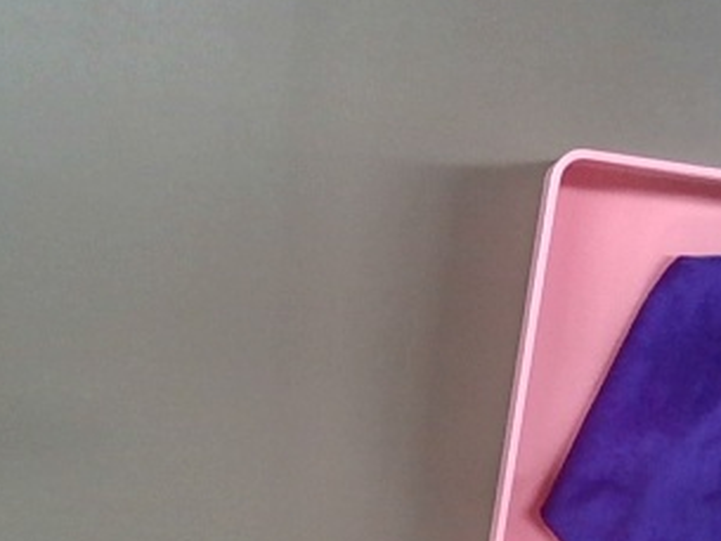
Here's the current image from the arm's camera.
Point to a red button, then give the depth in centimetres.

Red button not found

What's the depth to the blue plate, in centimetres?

Not found

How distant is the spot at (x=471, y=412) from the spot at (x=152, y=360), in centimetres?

~19.9 cm

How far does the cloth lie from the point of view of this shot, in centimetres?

~53.9 cm

